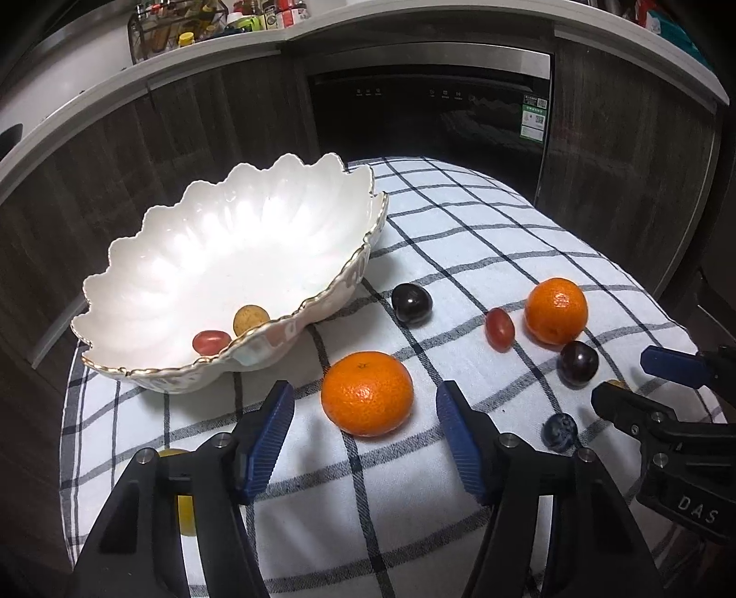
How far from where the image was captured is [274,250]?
260mm

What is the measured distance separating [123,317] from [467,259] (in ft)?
1.019

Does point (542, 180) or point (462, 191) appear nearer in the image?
point (462, 191)

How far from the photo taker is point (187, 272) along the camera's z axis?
257mm

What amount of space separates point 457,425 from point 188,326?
0.215 meters

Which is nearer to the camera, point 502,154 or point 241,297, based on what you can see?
point 241,297

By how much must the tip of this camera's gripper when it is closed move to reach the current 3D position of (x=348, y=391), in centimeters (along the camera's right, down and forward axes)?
(-0.7, 0.0, -0.6)

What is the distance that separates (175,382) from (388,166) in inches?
15.37

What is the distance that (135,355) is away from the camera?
159 millimetres

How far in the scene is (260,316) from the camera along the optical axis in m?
0.170

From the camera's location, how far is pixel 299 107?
0.623 meters

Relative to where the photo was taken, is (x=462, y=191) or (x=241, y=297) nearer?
(x=241, y=297)

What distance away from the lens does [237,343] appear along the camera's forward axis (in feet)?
0.349

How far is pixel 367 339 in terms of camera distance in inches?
7.35

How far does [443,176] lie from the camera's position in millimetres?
339

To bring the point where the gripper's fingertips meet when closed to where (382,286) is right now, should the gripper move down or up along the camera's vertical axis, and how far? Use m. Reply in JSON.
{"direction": "up", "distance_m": 0.055}

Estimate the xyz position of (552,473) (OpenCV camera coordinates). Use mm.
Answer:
(55, 46, 58)

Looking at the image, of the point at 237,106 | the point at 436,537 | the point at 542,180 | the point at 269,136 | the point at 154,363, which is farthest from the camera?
the point at 269,136

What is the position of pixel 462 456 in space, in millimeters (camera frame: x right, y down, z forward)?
(33, 48, 83)

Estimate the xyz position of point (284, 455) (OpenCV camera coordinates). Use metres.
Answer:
(-0.044, 0.078, 0.138)

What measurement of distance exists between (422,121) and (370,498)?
2.046ft

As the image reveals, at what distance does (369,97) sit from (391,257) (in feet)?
1.696

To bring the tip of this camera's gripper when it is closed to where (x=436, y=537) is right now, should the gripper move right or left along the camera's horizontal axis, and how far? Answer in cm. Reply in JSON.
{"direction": "right", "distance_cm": 3.4}

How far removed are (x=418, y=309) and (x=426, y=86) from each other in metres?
0.509

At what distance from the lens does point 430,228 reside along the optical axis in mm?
265

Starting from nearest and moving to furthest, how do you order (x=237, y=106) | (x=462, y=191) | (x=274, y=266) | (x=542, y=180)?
(x=274, y=266) < (x=462, y=191) < (x=542, y=180) < (x=237, y=106)

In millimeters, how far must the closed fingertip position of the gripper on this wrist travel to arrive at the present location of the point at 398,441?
38
